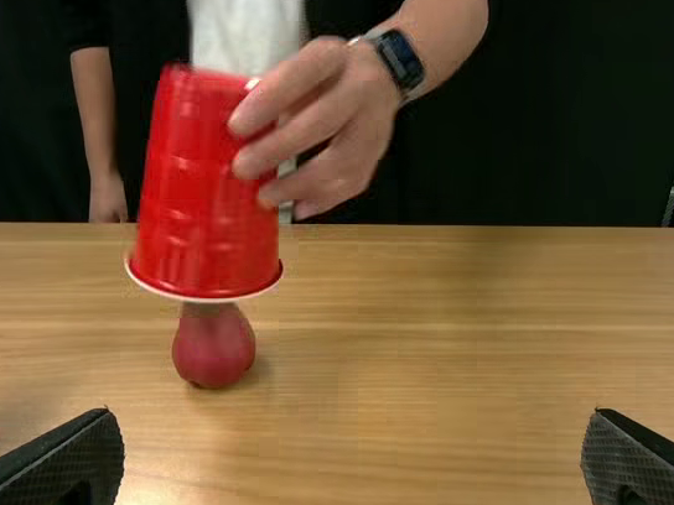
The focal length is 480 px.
Please determine whether the surface at 301,81 is closer to the camera than the surface at 592,366. Return a boolean.
true
Please determine whether the surface at 103,343 is closer to the camera than the surface at 594,211. Return a boolean.
true
Please determine whether the surface at 508,140 is closer to the camera than the surface at 88,343. Return a boolean.
false
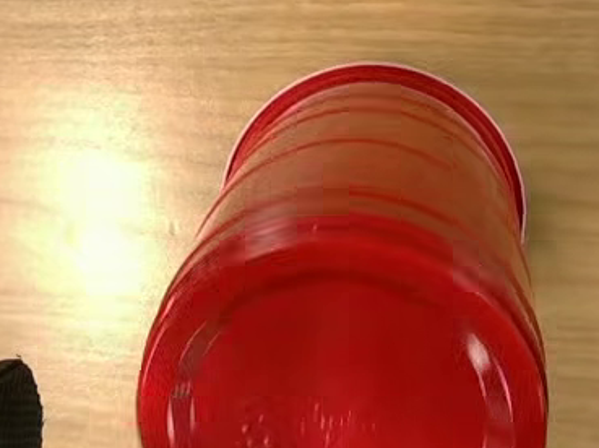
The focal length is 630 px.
Please determine whether the surface at 190,210 is closer to the camera than the surface at 406,203. Return a boolean.
false
Please determine whether the surface at 200,68 is closer to the camera than the surface at 232,379. Return a boolean.
false
Please determine whether the surface at 362,67 is closer to the camera than the surface at 91,435. Return a boolean.
true
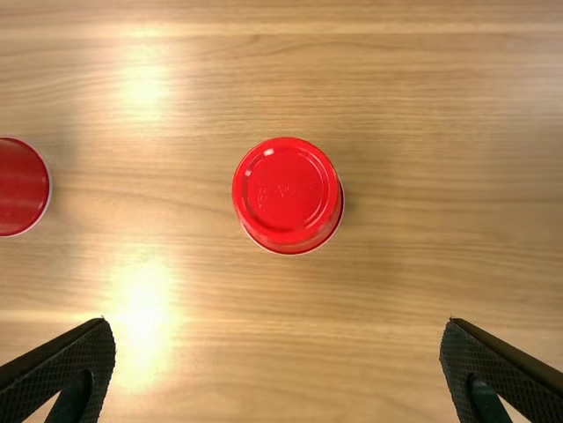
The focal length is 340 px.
Please determine whether the surface at 55,23 is closer to the camera than the surface at 475,386. Return a boolean.
false
Please determine whether the surface at 80,211 is closer to the camera than the surface at 454,356. Return a boolean.
false
